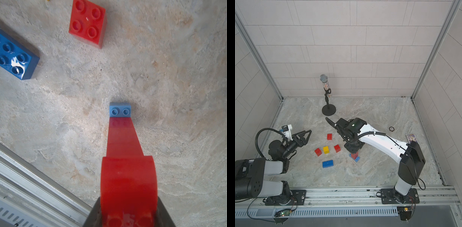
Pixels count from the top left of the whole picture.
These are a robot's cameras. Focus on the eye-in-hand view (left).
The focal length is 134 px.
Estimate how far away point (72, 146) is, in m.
0.230
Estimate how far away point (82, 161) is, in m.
0.242
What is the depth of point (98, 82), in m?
0.196
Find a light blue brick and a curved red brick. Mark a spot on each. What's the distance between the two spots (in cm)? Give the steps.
Light blue brick: pixel (120, 111), depth ≈ 19.5 cm
Curved red brick: pixel (128, 179), depth ≈ 7.4 cm
Offset in the image plane ≈ 4.9 cm
Depth offset = 19.5 − 7.4 = 12.1 cm
Total distance = √(offset in the image plane² + depth offset²) = √(4.9² + 12.1²) = 13.1 cm
